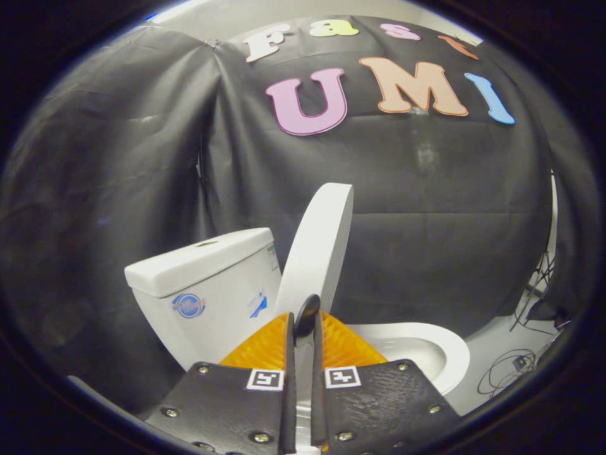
[request] The tank at pixel (211, 284) — depth? Give it in cm. Just the number.
[reply] 27.7
[request] How far is the tank at pixel (211, 284) away from the bowl at pixel (431, 351)? Give it in cm. Just the number.
[reply] 48.9
[request] Depth to the spot at (148, 341), please. Give it in cm. Just the number.
[reply] 40.2
[request] Between the spot at (451, 357) and the bowl at pixel (431, 351), which is at greater depth?
[reply] bowl at pixel (431, 351)
[request] Checking: how far is the spot at (218, 271) from my camera right now? Give it in cm. Just the number.
[reply] 29.7
